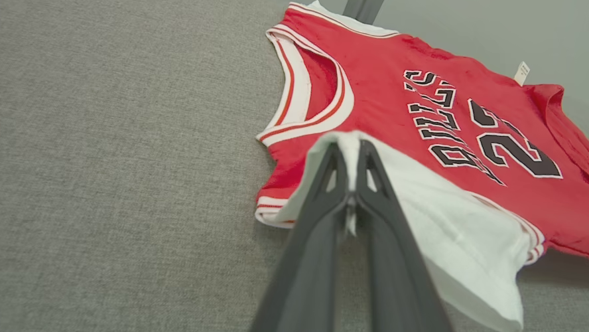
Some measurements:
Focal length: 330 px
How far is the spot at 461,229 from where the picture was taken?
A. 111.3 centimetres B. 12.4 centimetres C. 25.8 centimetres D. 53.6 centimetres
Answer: B.
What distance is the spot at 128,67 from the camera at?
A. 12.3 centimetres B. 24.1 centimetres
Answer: B.
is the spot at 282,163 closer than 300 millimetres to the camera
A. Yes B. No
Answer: A.
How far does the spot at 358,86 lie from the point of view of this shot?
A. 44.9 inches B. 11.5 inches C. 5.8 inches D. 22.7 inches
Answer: B.
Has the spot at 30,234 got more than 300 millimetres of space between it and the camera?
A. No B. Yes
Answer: A.
